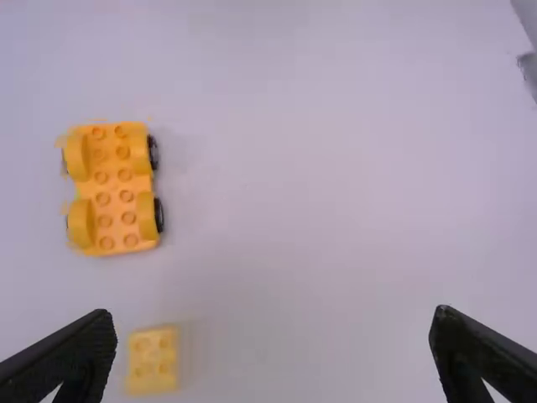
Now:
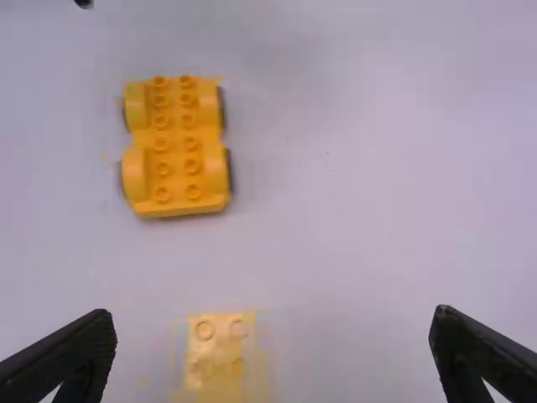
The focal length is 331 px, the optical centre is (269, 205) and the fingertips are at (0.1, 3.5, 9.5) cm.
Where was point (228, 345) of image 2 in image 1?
[161, 354]
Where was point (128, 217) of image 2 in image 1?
[75, 256]
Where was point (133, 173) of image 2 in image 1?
[78, 226]
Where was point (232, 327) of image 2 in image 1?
[162, 341]
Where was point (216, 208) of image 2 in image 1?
[149, 248]
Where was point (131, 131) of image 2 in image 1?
[74, 182]
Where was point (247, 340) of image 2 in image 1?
[172, 349]
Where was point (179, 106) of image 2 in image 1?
[115, 158]
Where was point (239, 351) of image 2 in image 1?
[169, 359]
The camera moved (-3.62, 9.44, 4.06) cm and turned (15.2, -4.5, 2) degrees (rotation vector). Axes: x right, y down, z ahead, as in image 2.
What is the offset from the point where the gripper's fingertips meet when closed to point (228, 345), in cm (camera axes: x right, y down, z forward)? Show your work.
Same point in image 1: (161, 354)
Lens distortion: small
Corrected for the turn = (161, 354) rotated by (-15.2, 4.5, -2) degrees = (180, 476)
Parallax in y = 476 - 345 = 131 px
Pixels from centre = 476 - 205 = 271 px
Depth = (focal length * move down - pixels from centre * move ahead) / parallax = (331 * 9.44 - 271 * 4.06) / 131 = (3124.64 - 1100.26) / 131 = 2024.38 / 131 = 15.5 cm
Right of the camera = (x - centre x) * depth / focal length = (228 - 269) * 15.5 / 331 = -1.9 cm
Down from the camera = (y - centre y) * depth / focal length = (345 - 205) * 15.5 / 331 = 6.6 cm
Offset = (right, down, depth) - fingertips = (-1.9, 6.6, 15.5) - (0.1, 3.5, 9.5) = (-2.0, 3.1, 6.0) cm
Is that point where the fingertips would close? no
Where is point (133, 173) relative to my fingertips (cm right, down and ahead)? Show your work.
Same point in image 1: (78, 226)
Lens distortion: small
Corrected for the turn = (78, 226) rotated by (-15.2, 4.5, -2) degrees = (104, 322)
Parallax in y = 322 - 173 = 149 px
Pixels from centre = 322 - 205 = 117 px
Depth = (focal length * move down - pixels from centre * move ahead) / parallax = (331 * 9.44 - 117 * 4.06) / 149 = (3124.64 - 475.02) / 149 = 2649.62 / 149 = 17.8 cm
Right of the camera = (x - centre x) * depth / focal length = (133 - 269) * 17.8 / 331 = -7.3 cm
Down from the camera = (y - centre y) * depth / focal length = (173 - 205) * 17.8 / 331 = -1.7 cm
Offset = (right, down, depth) - fingertips = (-7.3, -1.7, 17.8) - (0.1, 3.5, 9.5) = (-7.4, -5.2, 8.3) cm
Is that point where the fingertips would close? no
